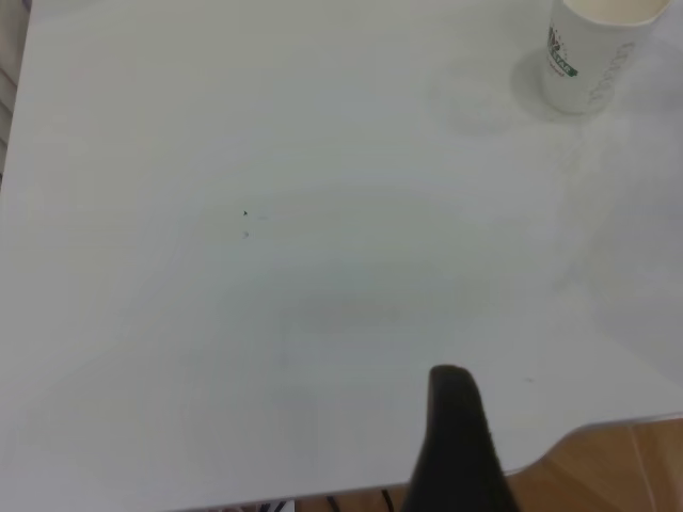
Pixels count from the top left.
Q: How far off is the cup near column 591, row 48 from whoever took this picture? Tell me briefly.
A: Looks like 49.8 centimeters.
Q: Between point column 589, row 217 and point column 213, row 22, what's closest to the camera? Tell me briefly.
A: Closer: point column 589, row 217
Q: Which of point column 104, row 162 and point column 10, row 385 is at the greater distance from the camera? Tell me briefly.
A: Point column 104, row 162 sits farther back.
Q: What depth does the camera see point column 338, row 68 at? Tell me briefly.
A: Its depth is about 62.0 centimeters.
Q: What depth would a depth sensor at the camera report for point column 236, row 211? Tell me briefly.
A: 56.0 centimeters or so.
